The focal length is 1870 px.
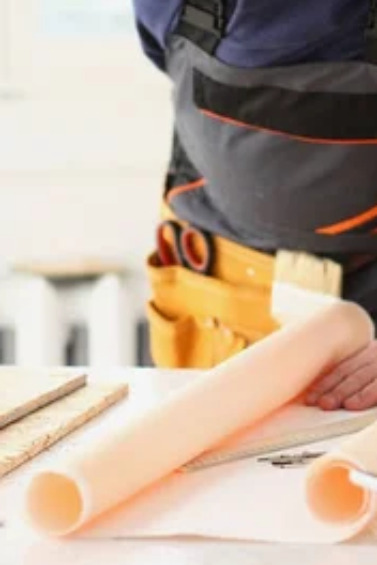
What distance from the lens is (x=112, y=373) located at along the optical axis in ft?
6.22

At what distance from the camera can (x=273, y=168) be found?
212 centimetres

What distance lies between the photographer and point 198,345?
7.31ft

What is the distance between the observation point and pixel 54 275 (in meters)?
3.34

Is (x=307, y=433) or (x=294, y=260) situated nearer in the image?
(x=307, y=433)

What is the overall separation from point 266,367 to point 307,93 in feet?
1.77

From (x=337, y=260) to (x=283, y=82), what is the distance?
0.77 feet

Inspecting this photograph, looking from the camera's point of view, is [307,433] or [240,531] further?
[307,433]

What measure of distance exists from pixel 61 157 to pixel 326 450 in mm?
1919

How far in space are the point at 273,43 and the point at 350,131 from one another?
13 centimetres

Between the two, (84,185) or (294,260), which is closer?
(294,260)

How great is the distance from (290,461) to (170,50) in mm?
771

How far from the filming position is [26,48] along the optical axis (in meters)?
3.43

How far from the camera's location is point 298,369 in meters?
1.65

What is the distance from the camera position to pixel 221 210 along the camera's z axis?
2213mm

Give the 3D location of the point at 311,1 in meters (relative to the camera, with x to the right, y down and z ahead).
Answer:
(0.13, -0.31, 2.04)

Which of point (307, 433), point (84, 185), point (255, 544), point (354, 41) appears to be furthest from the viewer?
point (84, 185)

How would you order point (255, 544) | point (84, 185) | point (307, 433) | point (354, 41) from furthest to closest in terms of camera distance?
point (84, 185)
point (354, 41)
point (307, 433)
point (255, 544)

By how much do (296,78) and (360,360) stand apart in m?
0.46

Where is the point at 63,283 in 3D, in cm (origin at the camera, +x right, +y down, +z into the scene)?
(-23, 0, 338)

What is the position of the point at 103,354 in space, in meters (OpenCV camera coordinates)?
(-0.15, 0.13, 3.32)

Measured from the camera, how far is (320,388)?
1.71 m

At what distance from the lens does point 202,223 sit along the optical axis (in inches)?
88.4
